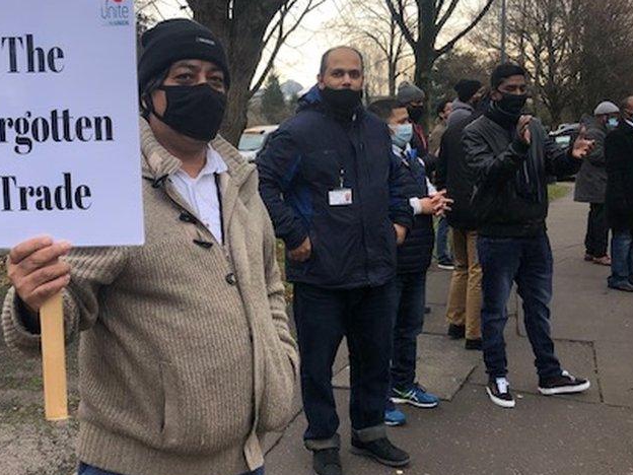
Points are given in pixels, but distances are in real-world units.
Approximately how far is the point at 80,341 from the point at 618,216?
6.81m

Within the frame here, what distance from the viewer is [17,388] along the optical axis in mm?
4693

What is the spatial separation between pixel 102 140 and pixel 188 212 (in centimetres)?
31

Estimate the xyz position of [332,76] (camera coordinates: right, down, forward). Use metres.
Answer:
(0.07, -0.77, 3.56)

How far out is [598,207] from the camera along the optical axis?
9.25 meters

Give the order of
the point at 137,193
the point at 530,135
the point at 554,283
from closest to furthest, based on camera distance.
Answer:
the point at 137,193 → the point at 530,135 → the point at 554,283

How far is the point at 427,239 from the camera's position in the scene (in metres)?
4.65

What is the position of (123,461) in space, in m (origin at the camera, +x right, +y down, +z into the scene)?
(-0.45, 0.52, 1.72)

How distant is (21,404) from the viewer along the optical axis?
442 cm

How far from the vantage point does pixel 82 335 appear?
176cm

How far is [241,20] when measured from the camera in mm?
8260

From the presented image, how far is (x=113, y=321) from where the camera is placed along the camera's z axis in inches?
66.4

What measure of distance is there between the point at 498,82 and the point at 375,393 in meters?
1.96

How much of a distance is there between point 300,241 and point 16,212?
2076 mm

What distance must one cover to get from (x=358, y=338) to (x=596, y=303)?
169 inches

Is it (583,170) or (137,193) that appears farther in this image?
(583,170)

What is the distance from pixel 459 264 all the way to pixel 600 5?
38548mm

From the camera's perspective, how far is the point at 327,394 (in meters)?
3.70

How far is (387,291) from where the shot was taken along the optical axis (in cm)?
369

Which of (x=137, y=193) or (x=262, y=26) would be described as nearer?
(x=137, y=193)

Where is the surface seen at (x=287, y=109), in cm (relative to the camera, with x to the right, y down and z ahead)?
(-243, -1069, 6185)

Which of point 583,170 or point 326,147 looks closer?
point 326,147

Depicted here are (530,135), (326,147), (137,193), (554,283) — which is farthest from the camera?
(554,283)
